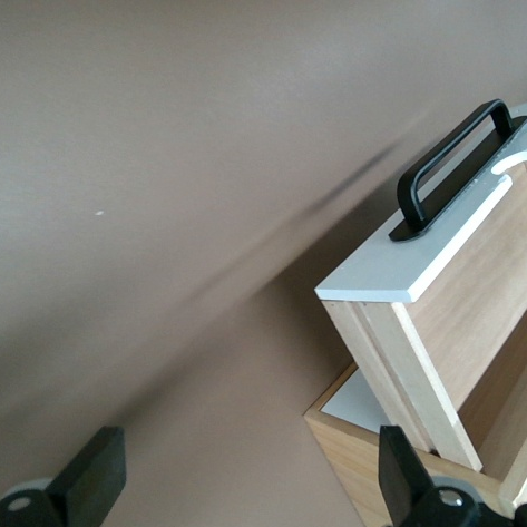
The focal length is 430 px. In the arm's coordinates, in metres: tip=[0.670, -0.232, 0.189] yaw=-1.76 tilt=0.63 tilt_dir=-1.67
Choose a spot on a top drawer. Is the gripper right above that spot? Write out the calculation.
Top drawer: pixel (478, 290)
Going straight down, the gripper lands at: (114, 351)
Error right in the image: about 0.305 m
Error up in the image: about 0.033 m
Image right, in the arm's axes = (cos(yaw), sin(yaw)) = (cos(-1.76), sin(-1.76)) = (-0.188, -0.982)
Image up, in the arm's axes = (-sin(yaw), cos(yaw)) = (0.982, -0.188)
Move = error right * image right + error up * image up = 0.305 * (-0.188, -0.982) + 0.033 * (0.982, -0.188) = (-0.025, -0.306) m
New position = tip + move = (0.670, -0.232) + (-0.025, -0.306) = (0.645, -0.538) m
Length of the move = sqrt((-0.025)^2 + (-0.306)^2) = 0.307 m
Lined up (within 0.02 m)? 0.307 >= 0.02, so no
